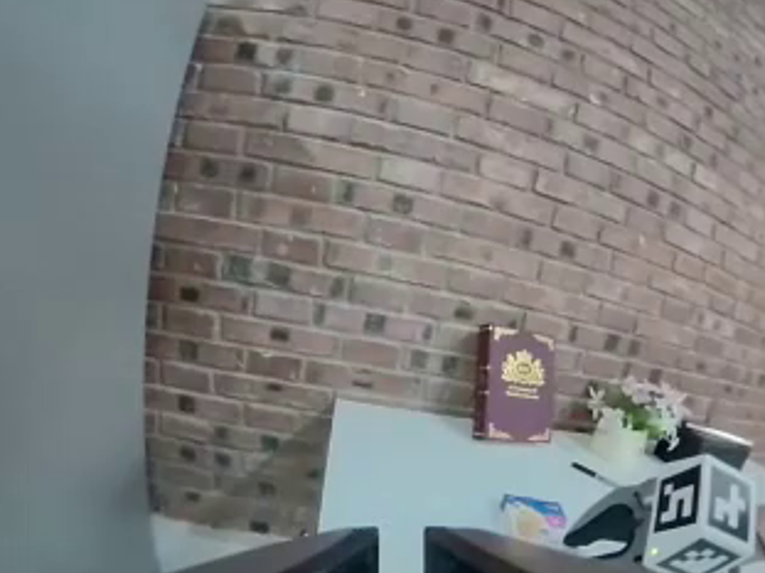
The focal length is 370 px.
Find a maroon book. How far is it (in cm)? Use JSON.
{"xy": [515, 399], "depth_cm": 68.1}
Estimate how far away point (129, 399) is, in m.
0.567
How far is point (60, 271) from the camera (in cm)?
34.4
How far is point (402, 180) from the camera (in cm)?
65.8
